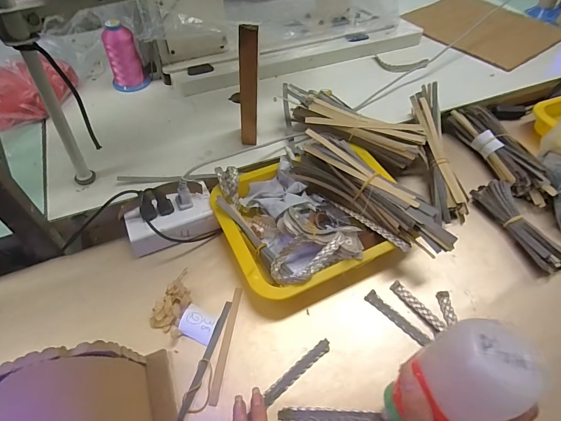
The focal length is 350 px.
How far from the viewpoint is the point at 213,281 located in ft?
1.468

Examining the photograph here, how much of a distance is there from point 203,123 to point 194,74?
11.7 cm

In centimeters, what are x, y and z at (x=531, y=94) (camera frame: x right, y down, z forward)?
(47.4, -22.0, 68.3)

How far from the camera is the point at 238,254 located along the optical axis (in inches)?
16.82

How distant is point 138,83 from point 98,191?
0.259m

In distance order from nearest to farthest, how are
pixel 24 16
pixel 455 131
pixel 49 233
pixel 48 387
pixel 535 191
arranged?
pixel 48 387
pixel 24 16
pixel 49 233
pixel 535 191
pixel 455 131

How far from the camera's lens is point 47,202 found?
0.466 m

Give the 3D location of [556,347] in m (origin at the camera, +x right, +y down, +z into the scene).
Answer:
(0.318, 0.159, 0.418)

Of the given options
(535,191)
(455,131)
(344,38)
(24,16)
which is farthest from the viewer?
(344,38)

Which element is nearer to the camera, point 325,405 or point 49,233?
point 325,405

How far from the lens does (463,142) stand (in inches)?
24.02

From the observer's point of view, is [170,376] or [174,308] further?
[174,308]

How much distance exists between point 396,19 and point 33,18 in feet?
2.256

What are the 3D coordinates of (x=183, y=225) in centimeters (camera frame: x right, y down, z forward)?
(-13.1, 2.1, 46.1)

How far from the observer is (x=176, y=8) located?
584 mm

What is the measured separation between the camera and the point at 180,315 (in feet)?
1.338

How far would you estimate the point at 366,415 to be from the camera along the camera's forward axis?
36.2 cm

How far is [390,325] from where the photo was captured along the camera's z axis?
0.419 m

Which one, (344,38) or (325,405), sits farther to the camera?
(344,38)

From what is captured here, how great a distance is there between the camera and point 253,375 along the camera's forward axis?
38.0 cm

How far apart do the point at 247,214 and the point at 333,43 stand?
0.432 meters

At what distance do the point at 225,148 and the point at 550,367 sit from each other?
1.635ft

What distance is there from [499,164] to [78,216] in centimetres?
62.8
